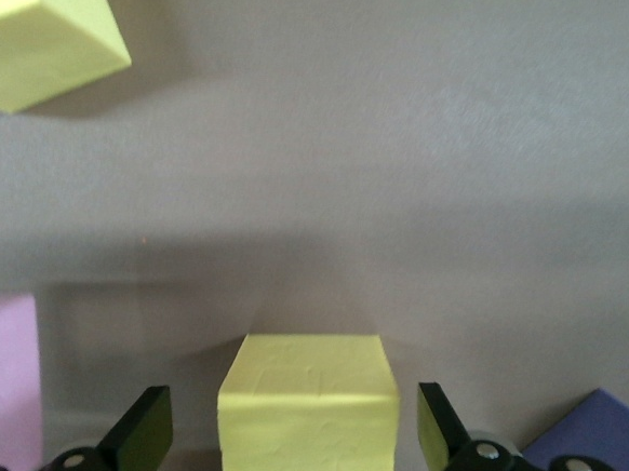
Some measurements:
1. Which side of the purple block at [602, 429] needs a block so the yellow foam cube at [309, 402] can't slide sideways into it, right or left, from the camera's view?
left
2. Drag the purple block at [602, 429] horizontally toward the nearest side edge of the frame. Which of its sides is at the back, right or left?
left
